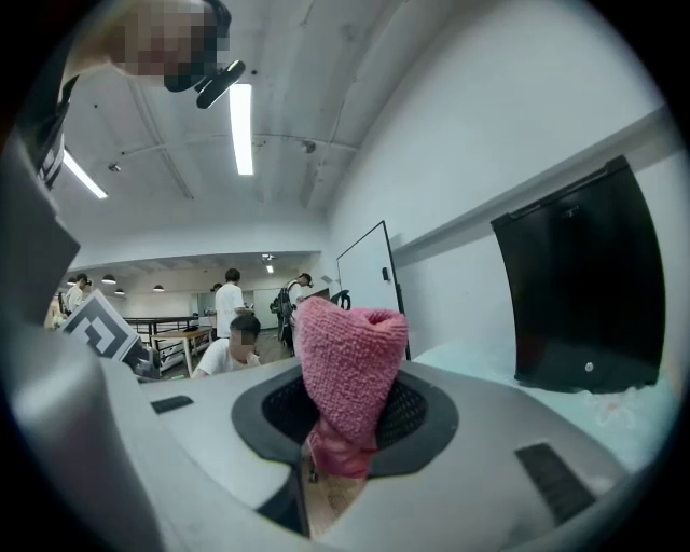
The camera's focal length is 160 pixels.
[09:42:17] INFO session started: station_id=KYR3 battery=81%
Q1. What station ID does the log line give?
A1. The station ID is KYR3.

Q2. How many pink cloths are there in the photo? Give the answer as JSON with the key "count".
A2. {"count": 1}

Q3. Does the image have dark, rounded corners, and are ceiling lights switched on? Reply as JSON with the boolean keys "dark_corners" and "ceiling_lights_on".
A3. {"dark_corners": true, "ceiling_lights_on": true}

Q4. The cloth at [350, 371] further away than the spot at [280, 162]? Answer yes or no.
A4. No.

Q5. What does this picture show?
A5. A fisheye view of a white-walled indoor room with a pink cloth held up close to the camera, several people in the background, and a black panel-like object on the right.

